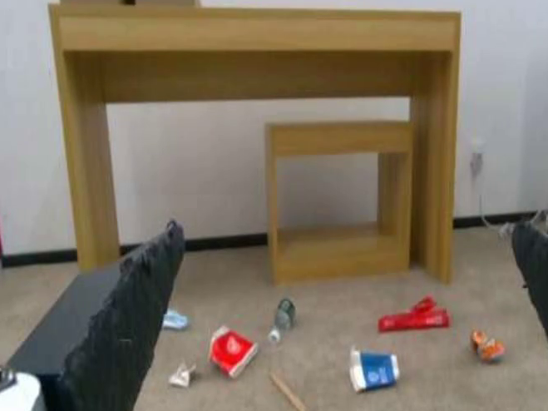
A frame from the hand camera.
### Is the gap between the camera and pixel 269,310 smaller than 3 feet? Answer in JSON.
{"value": false}

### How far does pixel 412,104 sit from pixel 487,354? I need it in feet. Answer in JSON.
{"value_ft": 3.2}

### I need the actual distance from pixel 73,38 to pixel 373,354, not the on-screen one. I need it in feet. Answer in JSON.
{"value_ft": 3.8}

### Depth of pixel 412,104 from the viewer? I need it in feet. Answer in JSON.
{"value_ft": 5.7}

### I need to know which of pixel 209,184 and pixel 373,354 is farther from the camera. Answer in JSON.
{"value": "pixel 209,184"}

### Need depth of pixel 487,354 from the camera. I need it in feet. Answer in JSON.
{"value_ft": 3.3}

